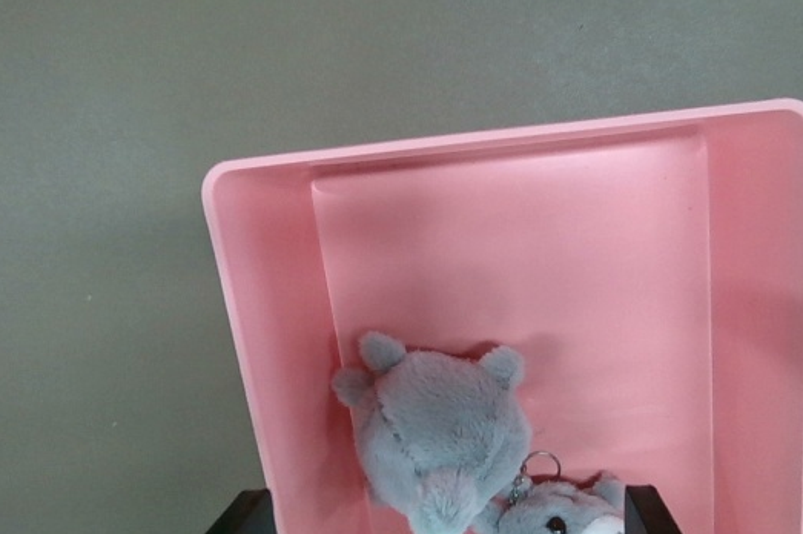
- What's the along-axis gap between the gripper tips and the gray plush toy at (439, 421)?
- Roughly 0.126 m ahead of the tips.
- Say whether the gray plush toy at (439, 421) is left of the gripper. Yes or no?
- yes
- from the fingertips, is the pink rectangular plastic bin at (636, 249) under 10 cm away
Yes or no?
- no
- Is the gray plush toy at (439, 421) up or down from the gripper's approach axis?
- Go down.
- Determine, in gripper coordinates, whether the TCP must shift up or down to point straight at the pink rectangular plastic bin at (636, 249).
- It's up.
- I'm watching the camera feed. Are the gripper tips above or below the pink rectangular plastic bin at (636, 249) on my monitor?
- In the image, the gripper tips are below the pink rectangular plastic bin at (636, 249).
